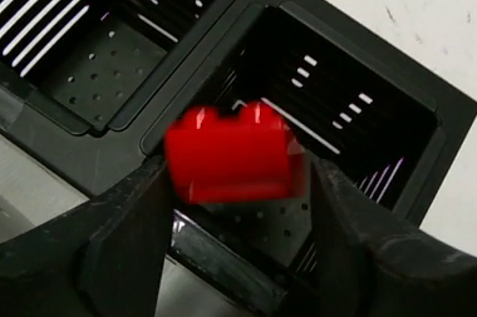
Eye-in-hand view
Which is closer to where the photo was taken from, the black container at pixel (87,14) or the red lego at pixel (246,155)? The red lego.
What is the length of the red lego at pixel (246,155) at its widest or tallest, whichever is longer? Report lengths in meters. 0.037 m.
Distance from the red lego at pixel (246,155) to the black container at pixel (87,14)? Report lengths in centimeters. 17.1 cm.
